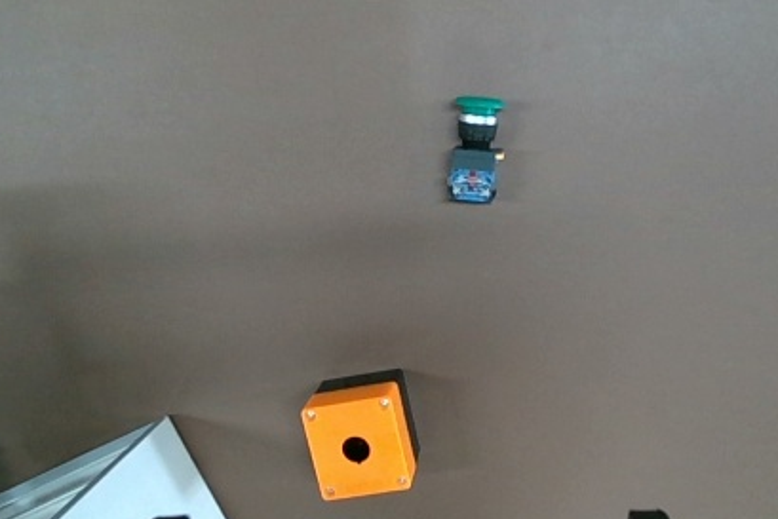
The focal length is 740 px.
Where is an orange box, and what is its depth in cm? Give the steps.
Pixel: (356, 417)
Edge pixels: (349, 376), (370, 492)
Span in pixels = √((370 − 349)² + (492 − 376)²) = 118 px
Real span ≈ 9.4 cm
Depth = focal length × real span ÷ span in pixels = 740 × 9.4 ÷ 118 = 58.9 cm
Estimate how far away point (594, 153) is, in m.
0.568
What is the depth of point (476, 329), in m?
0.602
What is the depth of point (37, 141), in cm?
59.8
